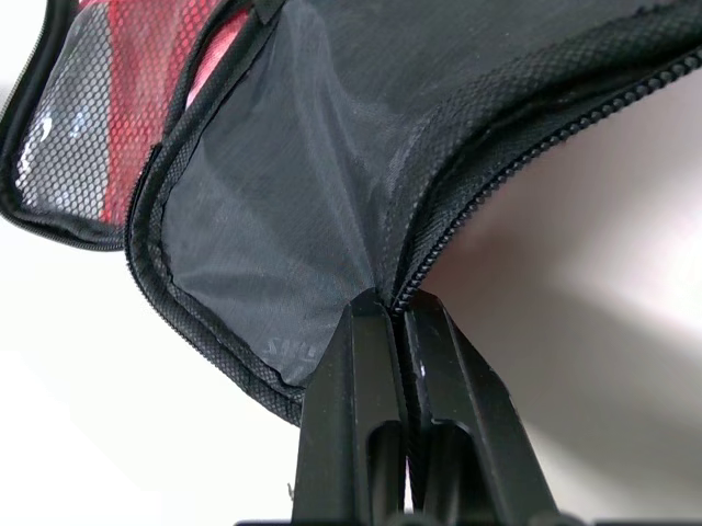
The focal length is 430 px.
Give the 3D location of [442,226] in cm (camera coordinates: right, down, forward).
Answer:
(1.8, -0.7, 7.8)

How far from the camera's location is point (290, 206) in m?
0.129

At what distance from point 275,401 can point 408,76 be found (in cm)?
9.1

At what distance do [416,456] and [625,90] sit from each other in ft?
0.213

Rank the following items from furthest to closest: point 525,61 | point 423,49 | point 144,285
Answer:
point 144,285 > point 423,49 > point 525,61

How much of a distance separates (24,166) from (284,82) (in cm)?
14.5

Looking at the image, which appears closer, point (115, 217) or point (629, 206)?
point (629, 206)

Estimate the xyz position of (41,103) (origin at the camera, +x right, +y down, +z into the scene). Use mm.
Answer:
(-143, -75, 202)

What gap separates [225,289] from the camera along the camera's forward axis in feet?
0.452

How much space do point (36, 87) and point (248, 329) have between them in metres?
0.173

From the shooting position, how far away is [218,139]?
15.6 centimetres

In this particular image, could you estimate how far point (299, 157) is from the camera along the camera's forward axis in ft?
0.434

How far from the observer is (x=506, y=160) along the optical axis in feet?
0.241

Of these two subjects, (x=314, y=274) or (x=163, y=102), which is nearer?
(x=314, y=274)

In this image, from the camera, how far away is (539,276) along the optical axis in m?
0.093

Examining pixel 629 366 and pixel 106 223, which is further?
pixel 106 223

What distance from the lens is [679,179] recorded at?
0.088 meters

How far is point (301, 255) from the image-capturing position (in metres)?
0.121

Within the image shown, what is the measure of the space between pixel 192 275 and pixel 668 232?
13.3cm

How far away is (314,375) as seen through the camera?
0.068m

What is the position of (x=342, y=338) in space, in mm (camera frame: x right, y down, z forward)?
(0, 13, 74)

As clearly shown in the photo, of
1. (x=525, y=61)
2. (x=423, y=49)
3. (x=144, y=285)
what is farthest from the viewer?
(x=144, y=285)

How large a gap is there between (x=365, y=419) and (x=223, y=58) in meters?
0.144
